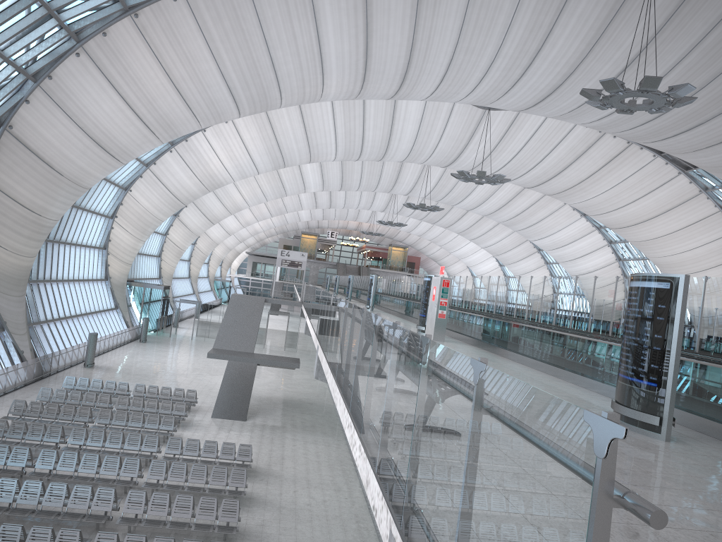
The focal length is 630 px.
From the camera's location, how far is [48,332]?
32992 millimetres

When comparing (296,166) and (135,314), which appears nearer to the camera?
(135,314)

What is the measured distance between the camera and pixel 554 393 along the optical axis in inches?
386

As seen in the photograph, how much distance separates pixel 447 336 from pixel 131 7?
54.2 ft

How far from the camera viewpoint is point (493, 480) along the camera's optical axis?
210 centimetres

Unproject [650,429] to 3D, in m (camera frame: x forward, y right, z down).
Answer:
(7.13, 3.30, 1.81)

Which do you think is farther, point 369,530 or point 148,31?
point 148,31

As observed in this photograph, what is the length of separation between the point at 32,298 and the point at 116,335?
401 inches

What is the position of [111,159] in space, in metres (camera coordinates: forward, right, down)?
(29.14, -11.65, -5.21)

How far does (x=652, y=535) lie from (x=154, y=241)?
59.3 metres

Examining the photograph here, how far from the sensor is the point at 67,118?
2574 cm

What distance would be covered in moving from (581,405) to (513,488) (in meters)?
7.58

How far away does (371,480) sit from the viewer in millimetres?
4530

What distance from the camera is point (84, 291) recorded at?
40377 millimetres

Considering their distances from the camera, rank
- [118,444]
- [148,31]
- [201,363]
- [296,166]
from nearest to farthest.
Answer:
1. [118,444]
2. [148,31]
3. [201,363]
4. [296,166]

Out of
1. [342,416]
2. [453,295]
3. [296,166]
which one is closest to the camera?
[342,416]

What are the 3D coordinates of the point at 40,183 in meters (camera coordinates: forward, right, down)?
(27.30, -13.99, -3.80)

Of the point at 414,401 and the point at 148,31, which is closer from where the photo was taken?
the point at 414,401

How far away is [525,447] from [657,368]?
6051mm

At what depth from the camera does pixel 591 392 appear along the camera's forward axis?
414 inches

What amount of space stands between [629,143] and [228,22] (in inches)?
1201

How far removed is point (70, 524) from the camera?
46.8 feet

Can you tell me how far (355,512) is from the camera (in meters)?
17.4
